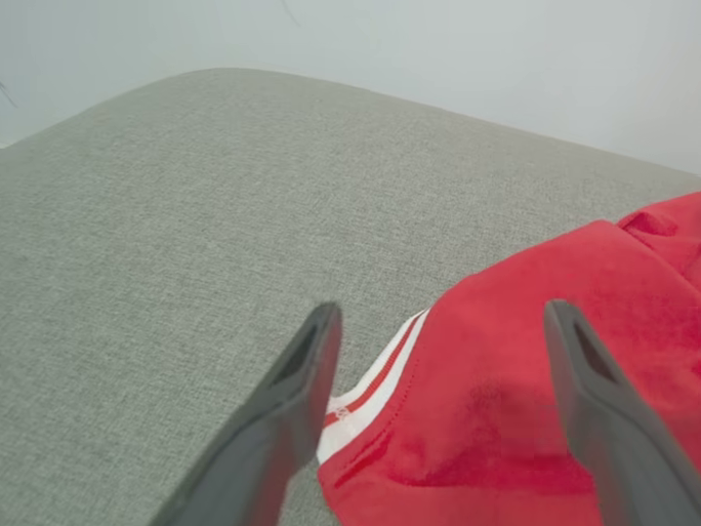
Q: What distance separates the point at (x=139, y=47) from the camera? In cm, please.
A: approx. 69.9 cm
Q: What distance separates the point at (x=346, y=265) from the camera? In cm, please.
A: approx. 24.0 cm
Q: What distance separates the point at (x=260, y=294) from the camera? In cm, please.
A: approx. 22.5 cm
Q: What distance separates the point at (x=425, y=184) from the camera? In cm, please.
A: approx. 30.3 cm
Q: What distance separates the point at (x=277, y=441) from the camera? In cm, please.
A: approx. 7.9 cm
Q: What distance separates the point at (x=172, y=334) from the camera? In cm, please.
A: approx. 20.9 cm
Q: Tell me how far into the scene the point at (x=404, y=353) sits, measured from the camera. In cm, please.
A: approx. 19.1 cm
